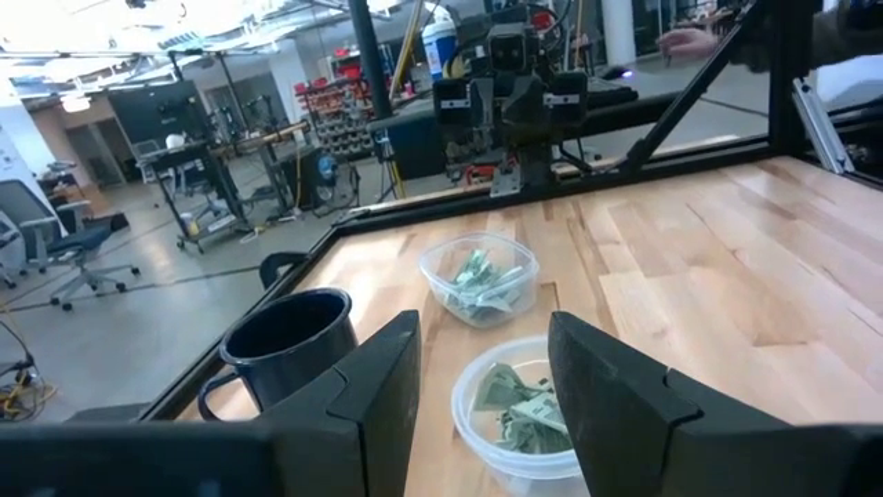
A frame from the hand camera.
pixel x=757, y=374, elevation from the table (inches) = 0.0
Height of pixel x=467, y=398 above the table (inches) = 1.4
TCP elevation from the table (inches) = 5.7
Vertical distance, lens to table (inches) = 8.5
